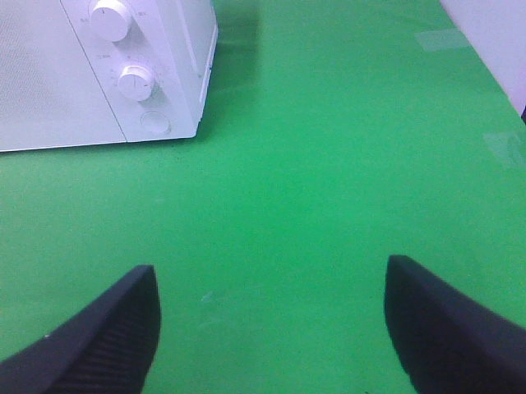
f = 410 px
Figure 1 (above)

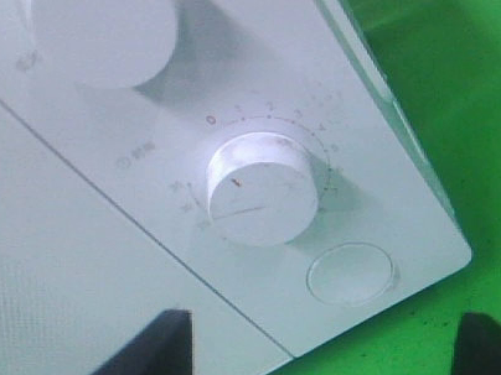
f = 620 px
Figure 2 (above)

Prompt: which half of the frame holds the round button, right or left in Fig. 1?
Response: left

